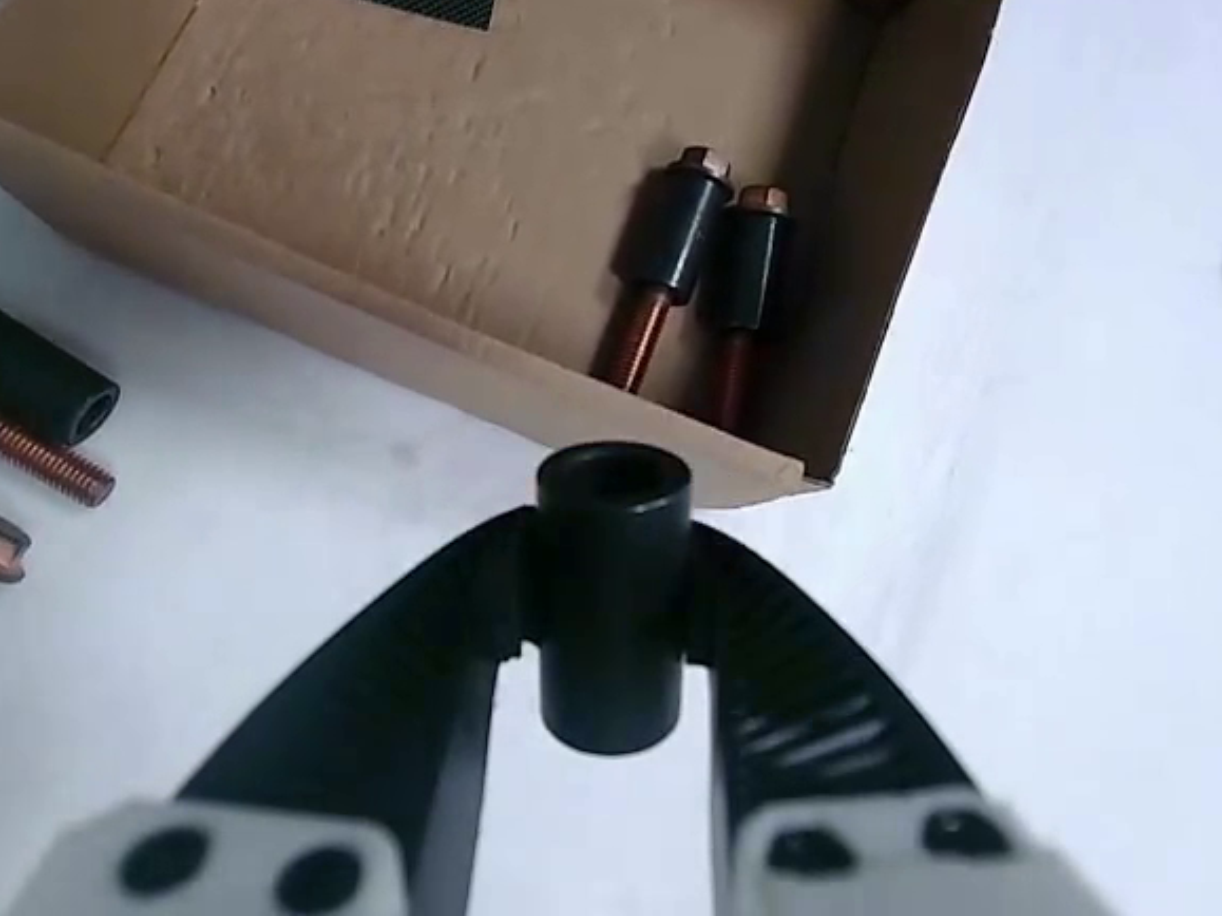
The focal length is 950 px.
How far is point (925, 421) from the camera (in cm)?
28.9
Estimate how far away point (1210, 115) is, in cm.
34.3
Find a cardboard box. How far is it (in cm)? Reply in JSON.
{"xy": [376, 178], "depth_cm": 25.8}
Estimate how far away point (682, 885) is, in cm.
24.5
